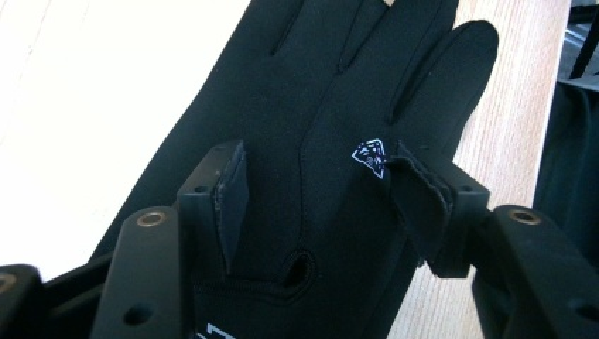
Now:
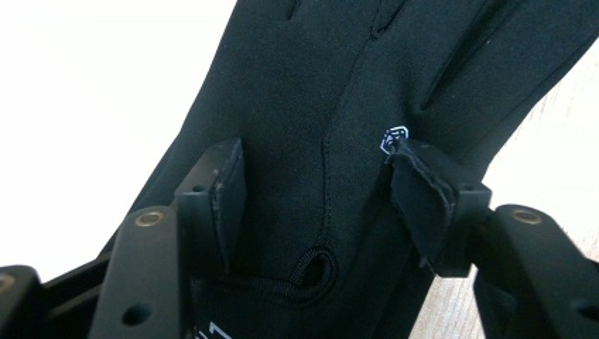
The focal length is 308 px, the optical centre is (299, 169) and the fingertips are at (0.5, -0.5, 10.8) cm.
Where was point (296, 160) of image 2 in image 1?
[278, 167]
